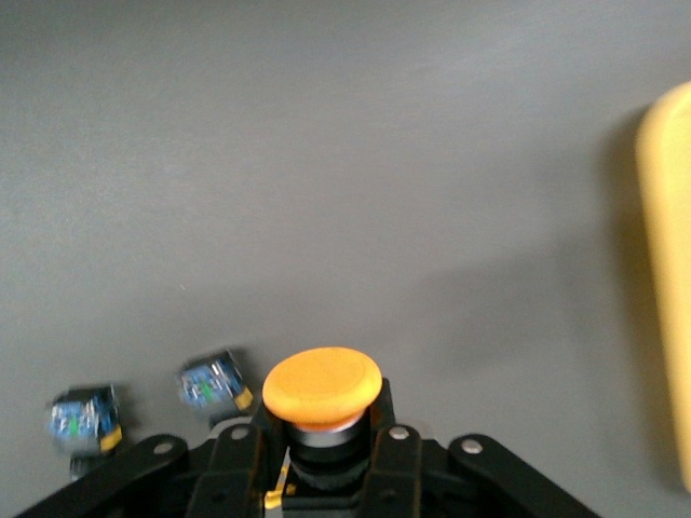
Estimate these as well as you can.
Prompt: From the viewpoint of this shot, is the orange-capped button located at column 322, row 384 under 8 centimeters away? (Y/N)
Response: N.

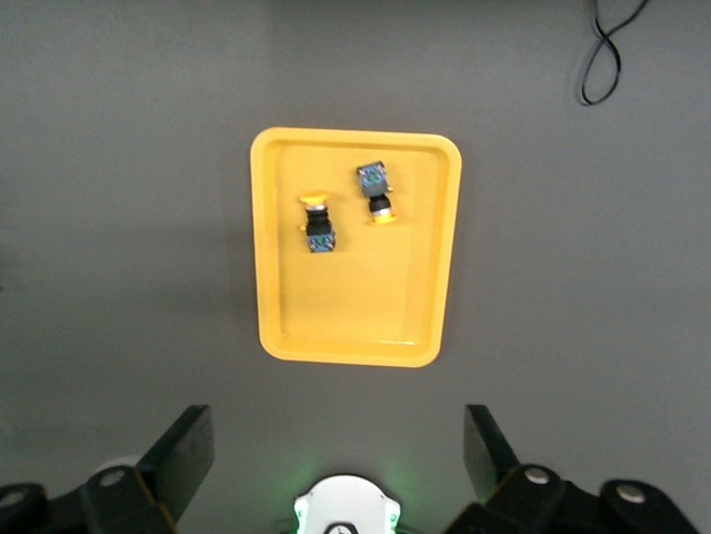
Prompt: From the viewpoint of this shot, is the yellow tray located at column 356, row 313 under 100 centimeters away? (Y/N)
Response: Y.

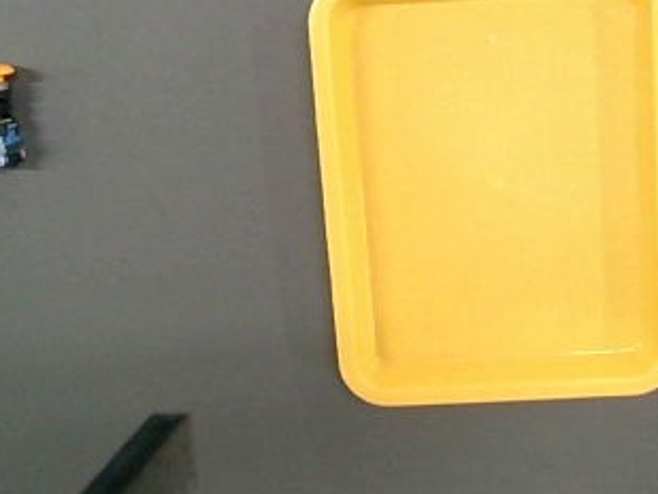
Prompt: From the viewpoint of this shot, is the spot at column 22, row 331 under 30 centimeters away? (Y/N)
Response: N.

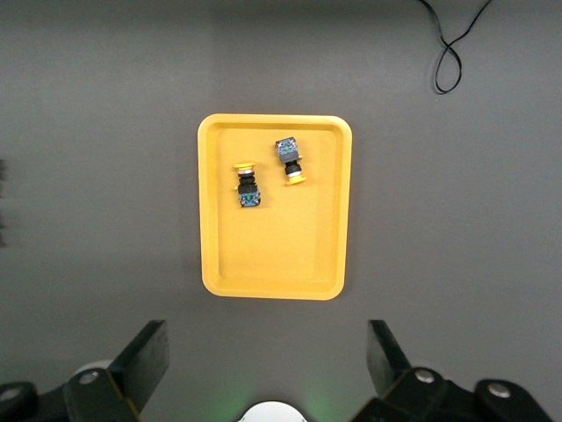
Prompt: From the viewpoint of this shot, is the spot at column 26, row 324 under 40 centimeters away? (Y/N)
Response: N.

